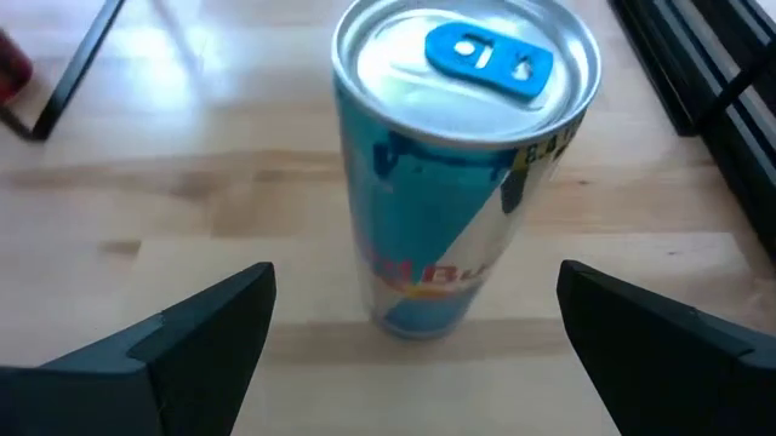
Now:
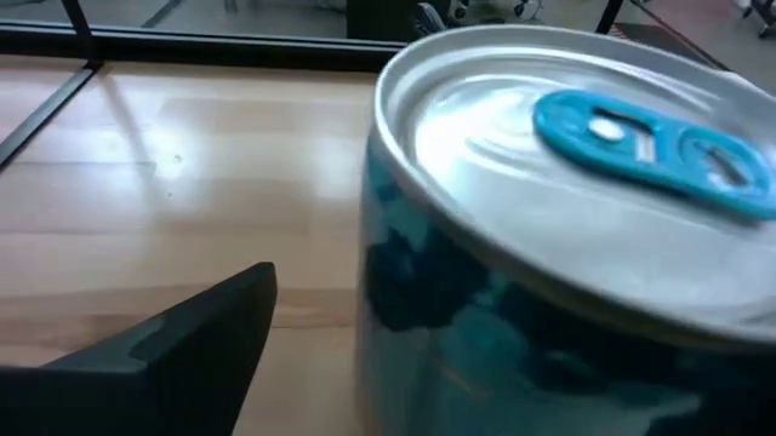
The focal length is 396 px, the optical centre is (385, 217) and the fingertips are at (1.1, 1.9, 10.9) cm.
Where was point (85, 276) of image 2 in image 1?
[168, 146]
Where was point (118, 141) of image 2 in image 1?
[169, 38]
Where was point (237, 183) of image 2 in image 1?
[267, 72]
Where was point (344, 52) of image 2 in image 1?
out of view
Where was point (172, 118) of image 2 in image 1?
[209, 15]
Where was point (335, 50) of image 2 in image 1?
out of view
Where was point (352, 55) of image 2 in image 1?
out of view
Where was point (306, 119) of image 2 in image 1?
[318, 11]
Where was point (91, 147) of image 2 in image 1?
[149, 44]
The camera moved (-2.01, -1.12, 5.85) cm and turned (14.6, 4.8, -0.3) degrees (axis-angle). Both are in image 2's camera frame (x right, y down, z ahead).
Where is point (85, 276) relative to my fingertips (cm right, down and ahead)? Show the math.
In image 1: (168, 146)
Lens distortion: small
Without the rotation = (168, 146) rotated by (-14.6, -4.8, 0.3) degrees = (126, 245)
Parallax in x = 126 - 85 = 41 px
Pixels from centre = 126 - 385 = -259 px
Depth = (focal length * move right - pixels from centre * move ahead) / parallax = (396 * (-2.01) - (-259) * 5.85) / 41 = (-795.96 - (-1515.15)) / 41 = 719.19 / 41 = 17.5 cm
Right of the camera: about -13.4 cm
Down from the camera: about 2.7 cm
Offset = (right, down, depth) - fingertips = (-13.4, 2.7, 17.5) - (1.1, 1.9, 10.9) = (-14.5, 0.8, 6.6) cm
If I closed now, would that point be between the fingertips? no
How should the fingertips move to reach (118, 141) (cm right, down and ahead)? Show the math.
In image 1: (169, 38)
Lens distortion: small
Without the rotation = (169, 38) rotated by (-14.6, -4.8, 0.3) degrees = (144, 142)
Parallax in x = 144 - 118 = 26 px
Pixels from centre = 144 - 385 = -241 px
Depth = (focal length * move right - pixels from centre * move ahead) / parallax = (396 * (-2.01) - (-241) * 5.85) / 26 = (-795.96 - (-1409.85)) / 26 = 613.89 / 26 = 23.6 cm
Right of the camera: about -16.1 cm
Down from the camera: about -4.6 cm
Offset = (right, down, depth) - fingertips = (-16.1, -4.6, 23.6) - (1.1, 1.9, 10.9) = (-17.2, -6.5, 12.7) cm
If I closed now, would that point be between the fingertips? no
